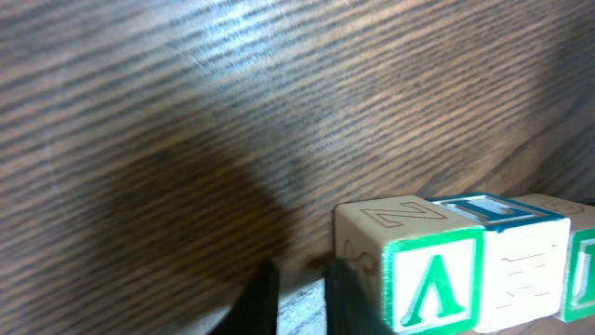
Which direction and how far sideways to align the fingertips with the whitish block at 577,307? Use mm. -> right by 87 millimetres
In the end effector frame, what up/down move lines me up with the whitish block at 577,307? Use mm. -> down by 7 millimetres
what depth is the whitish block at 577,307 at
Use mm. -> about 92 millimetres
